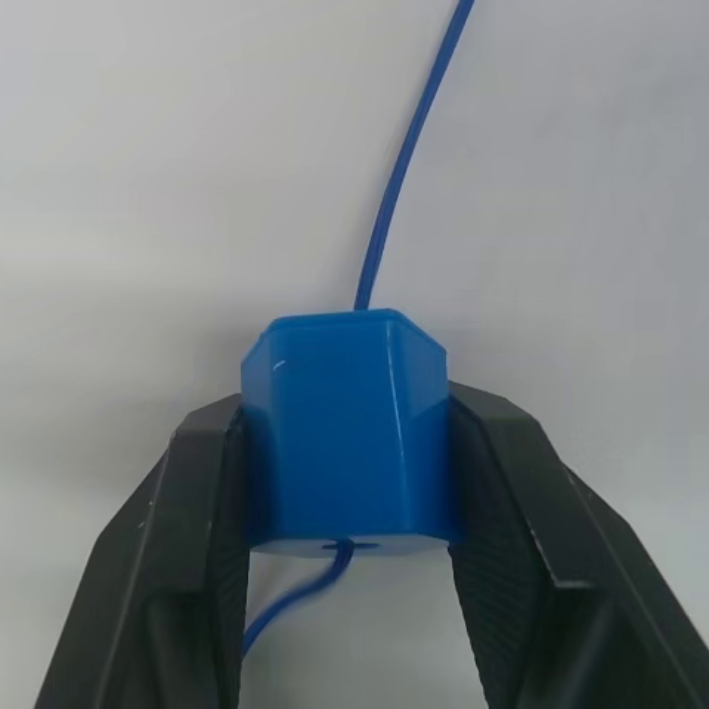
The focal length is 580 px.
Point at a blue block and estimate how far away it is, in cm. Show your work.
Position in the image: (344, 390)
Edge pixels: (342, 313), (352, 537)
Size in the image = sqrt((352 - 342)**2 + (537 - 313)**2) = 224 px
Actual size ~ 2.9 cm
Distance = focal length * actual size / size in the image = 580 * 2.9 / 224 = 7.5 cm
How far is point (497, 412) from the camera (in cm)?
7.7
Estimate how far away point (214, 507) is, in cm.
6.5
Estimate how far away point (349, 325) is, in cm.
7.9
